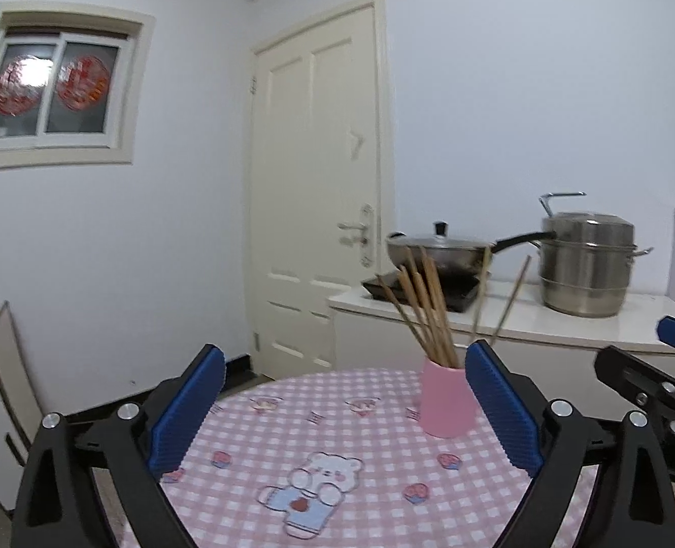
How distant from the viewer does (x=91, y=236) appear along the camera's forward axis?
1.108 meters

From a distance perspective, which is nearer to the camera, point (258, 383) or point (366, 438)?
point (366, 438)

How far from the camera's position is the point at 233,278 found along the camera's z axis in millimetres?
1794

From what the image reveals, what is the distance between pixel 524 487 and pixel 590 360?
363 millimetres

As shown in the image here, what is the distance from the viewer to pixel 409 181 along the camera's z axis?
114.7cm

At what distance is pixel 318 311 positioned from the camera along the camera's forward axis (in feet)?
5.013

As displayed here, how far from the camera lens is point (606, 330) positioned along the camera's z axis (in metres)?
0.476

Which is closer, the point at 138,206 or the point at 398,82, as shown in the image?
the point at 398,82

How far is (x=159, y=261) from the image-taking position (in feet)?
4.636

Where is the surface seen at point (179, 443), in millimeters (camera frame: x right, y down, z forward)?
(-48, 52, 76)

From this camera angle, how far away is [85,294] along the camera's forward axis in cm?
110.3

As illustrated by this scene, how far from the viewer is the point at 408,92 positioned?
1.072 m

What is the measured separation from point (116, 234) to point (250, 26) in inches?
61.18

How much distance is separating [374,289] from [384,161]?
2.081 ft

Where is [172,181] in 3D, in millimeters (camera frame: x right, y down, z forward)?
(-854, -464, 1413)

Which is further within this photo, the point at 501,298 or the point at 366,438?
the point at 501,298

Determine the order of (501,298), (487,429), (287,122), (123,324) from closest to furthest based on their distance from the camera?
(487,429) < (501,298) < (123,324) < (287,122)

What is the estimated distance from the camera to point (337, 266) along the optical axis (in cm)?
141.2

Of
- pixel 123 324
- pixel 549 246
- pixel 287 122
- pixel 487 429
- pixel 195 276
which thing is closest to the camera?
pixel 487 429

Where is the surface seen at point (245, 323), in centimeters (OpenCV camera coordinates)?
(-57.3, 31.2, 189.5)

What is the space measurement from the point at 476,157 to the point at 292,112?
0.953 metres

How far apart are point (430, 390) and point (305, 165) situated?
129.1 cm

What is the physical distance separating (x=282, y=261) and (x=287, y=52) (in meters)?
1.169
